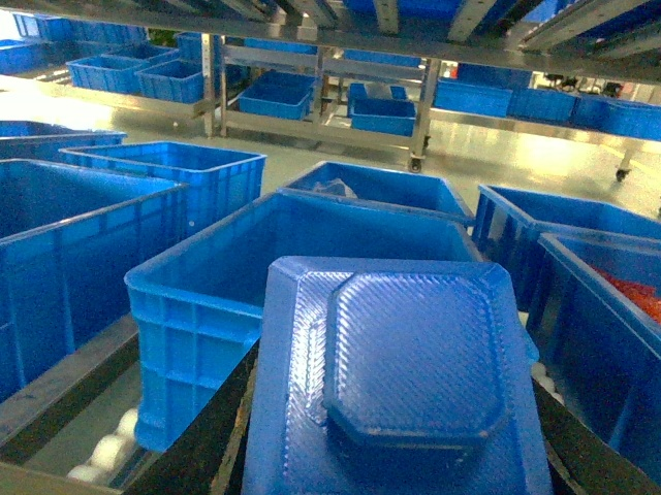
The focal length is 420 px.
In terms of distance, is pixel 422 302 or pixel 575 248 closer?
pixel 422 302

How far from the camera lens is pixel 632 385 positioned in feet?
1.256

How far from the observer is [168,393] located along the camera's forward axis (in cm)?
34.6

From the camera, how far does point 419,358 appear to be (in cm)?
6.1

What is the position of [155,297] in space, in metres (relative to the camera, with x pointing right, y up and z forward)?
(-0.139, -0.030, 0.313)

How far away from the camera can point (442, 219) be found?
684mm

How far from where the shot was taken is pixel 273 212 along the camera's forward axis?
2.286 feet

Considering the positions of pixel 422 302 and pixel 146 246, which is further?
pixel 146 246

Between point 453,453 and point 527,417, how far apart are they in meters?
0.014

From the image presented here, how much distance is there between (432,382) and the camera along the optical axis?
60 mm

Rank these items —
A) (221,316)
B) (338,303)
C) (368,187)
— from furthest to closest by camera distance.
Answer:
(368,187) > (221,316) > (338,303)

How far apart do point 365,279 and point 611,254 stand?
73.2 cm

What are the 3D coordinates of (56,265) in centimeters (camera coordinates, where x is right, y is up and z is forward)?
(-29.1, -0.8, 42.7)

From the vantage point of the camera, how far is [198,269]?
0.436 meters

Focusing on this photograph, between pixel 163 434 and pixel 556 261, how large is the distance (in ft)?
1.810

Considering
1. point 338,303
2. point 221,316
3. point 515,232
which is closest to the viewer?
point 338,303

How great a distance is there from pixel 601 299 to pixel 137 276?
452mm

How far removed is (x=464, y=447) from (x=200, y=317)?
0.283 meters

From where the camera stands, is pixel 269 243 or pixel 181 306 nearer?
pixel 181 306

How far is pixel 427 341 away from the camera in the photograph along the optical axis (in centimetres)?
6.2

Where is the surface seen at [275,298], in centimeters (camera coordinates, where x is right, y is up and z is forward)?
(-1.1, -0.7, 6.9)

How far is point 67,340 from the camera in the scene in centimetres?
45.2

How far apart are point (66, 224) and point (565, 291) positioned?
604 millimetres
